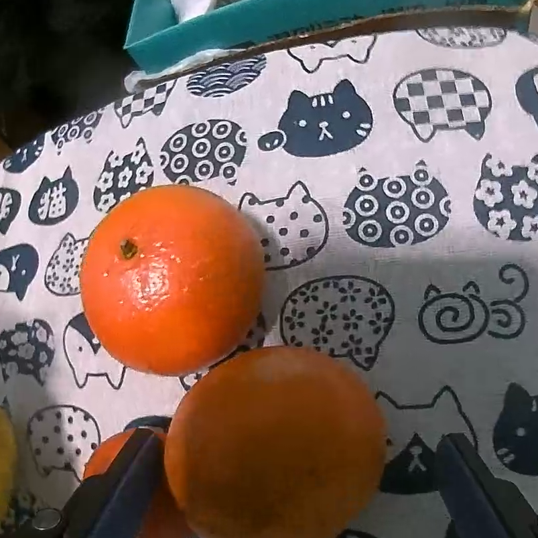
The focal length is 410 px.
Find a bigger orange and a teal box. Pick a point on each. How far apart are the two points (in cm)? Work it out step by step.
Bigger orange: at (171, 270), depth ≈ 11.5 cm
Teal box: at (323, 4), depth ≈ 24.0 cm
Offset across the image ≈ 23.5 cm
Depth offset = 24.0 - 11.5 = 12.5 cm
Total distance = √(offset across the image² + depth offset²) = √(23.5² + 12.5²) = 26.6 cm
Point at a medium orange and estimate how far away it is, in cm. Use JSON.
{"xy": [275, 445], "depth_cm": 9.3}
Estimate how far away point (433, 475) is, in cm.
13.0
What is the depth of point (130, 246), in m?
0.11
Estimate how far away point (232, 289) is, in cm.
12.4
